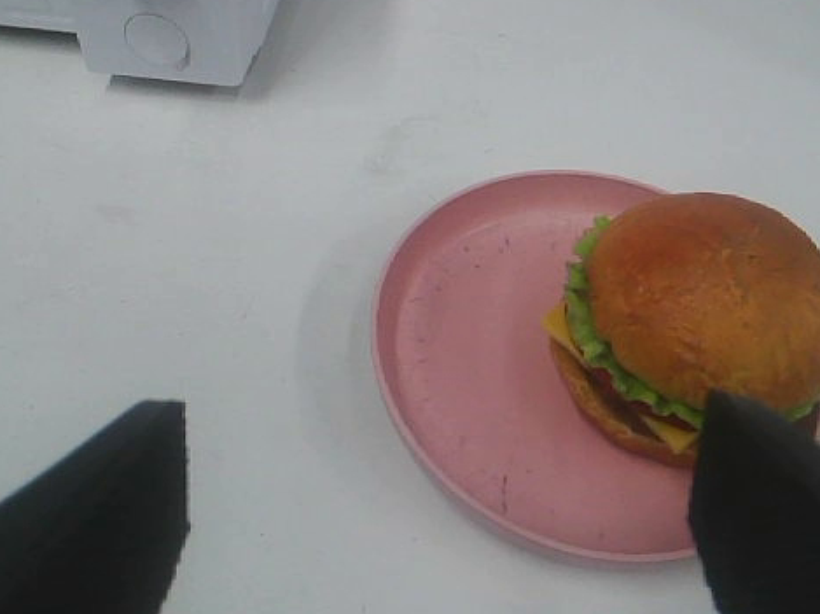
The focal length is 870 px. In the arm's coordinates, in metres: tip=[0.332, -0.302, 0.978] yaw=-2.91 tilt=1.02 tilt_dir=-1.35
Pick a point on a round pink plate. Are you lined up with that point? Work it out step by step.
Round pink plate: at (478, 355)
Spot straight below the gripper: below the image
Error right in the image ≈ 0.028 m
Error up in the image ≈ 0.157 m
Image right, in the arm's axes = (cos(yaw), sin(yaw)) = (cos(-2.91), sin(-2.91)) = (-0.973, -0.230)
Image up, in the arm's axes = (-sin(yaw), cos(yaw)) = (0.230, -0.973)
Move = error right × image right + error up × image up = 0.028 × (-0.973, -0.230) + 0.157 × (0.230, -0.973) = (0.009, -0.159) m
Target = tip + move = (0.332, -0.302) + (0.009, -0.159) = (0.341, -0.461) m
Length of the move = √(0.009² + (-0.159)²) = 0.159 m
Lined up (within 0.02 m)? 0.159 ≥ 0.02, so no
